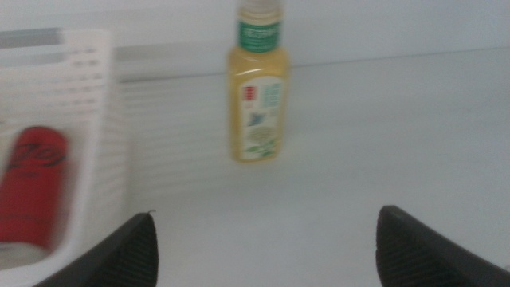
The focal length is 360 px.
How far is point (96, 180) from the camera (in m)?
0.27
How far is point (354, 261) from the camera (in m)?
0.35
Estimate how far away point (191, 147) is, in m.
0.46
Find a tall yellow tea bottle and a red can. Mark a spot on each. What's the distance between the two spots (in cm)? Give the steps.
Tall yellow tea bottle: at (256, 95), depth ≈ 36.1 cm
Red can: at (33, 187), depth ≈ 31.8 cm
Gap across the image ≈ 21.5 cm
Depth gap = 36.1 - 31.8 = 4.3 cm
Total distance = √(gap across the image² + depth gap²) = √(21.5² + 4.3²) = 21.9 cm
